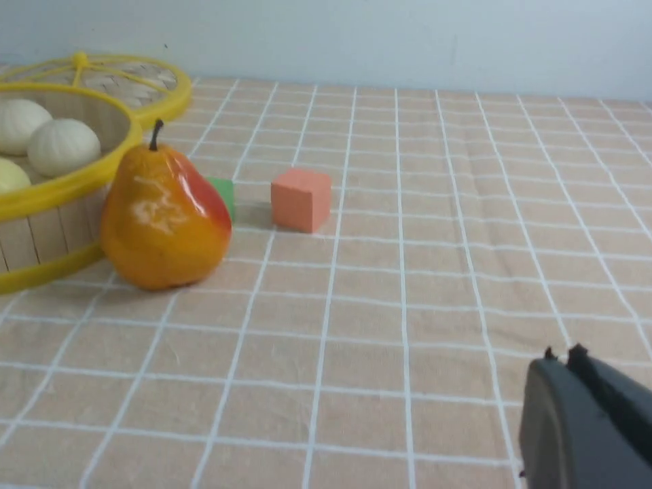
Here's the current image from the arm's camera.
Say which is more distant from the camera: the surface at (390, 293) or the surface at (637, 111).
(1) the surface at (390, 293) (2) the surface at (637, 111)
2
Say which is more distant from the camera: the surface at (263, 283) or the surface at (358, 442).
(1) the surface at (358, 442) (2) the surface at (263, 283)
2
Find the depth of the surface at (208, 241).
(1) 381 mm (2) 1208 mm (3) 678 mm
1
